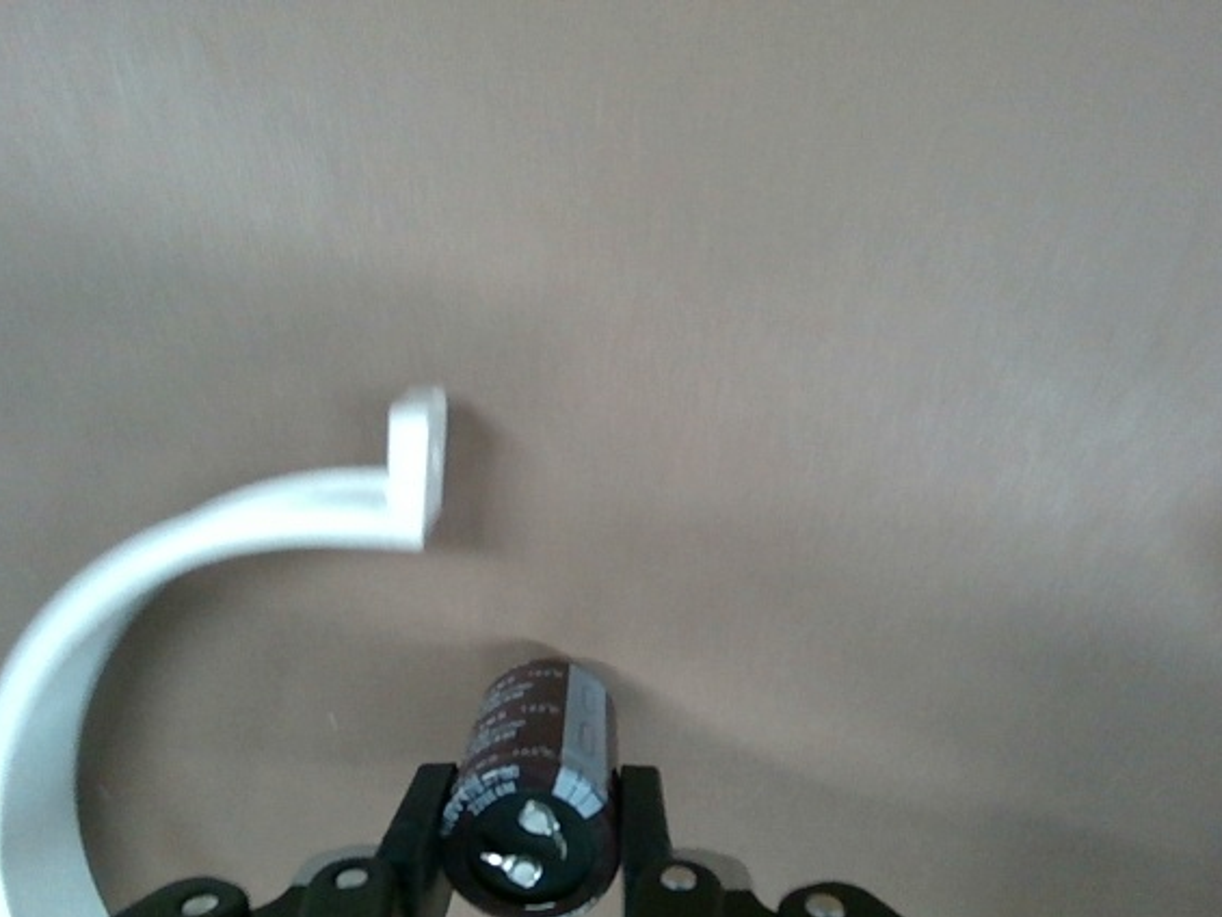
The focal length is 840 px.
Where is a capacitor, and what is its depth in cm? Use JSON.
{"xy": [533, 781], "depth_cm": 12.8}
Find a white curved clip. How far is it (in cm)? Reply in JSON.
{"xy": [52, 649], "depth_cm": 15.9}
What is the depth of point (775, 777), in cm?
18.6
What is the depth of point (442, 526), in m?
0.18
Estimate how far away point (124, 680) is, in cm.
18.5
